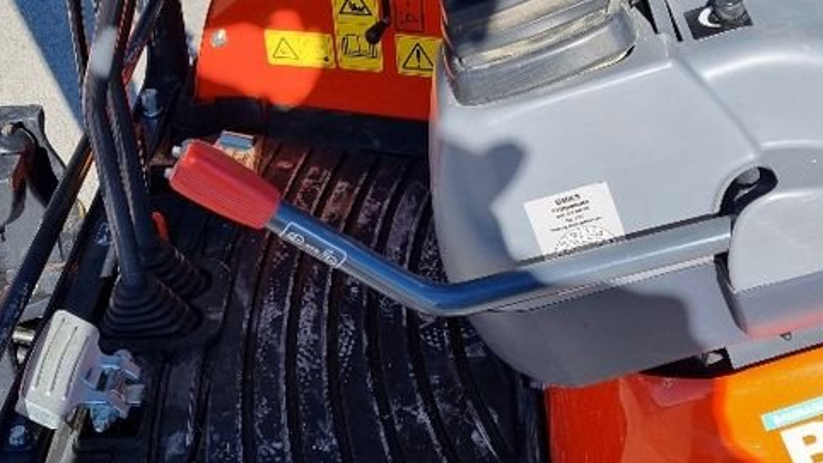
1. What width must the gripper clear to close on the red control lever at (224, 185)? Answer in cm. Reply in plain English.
It's about 3.8 centimeters across.
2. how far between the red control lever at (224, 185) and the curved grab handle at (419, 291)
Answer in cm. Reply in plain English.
Straight line: 15.7 centimeters.
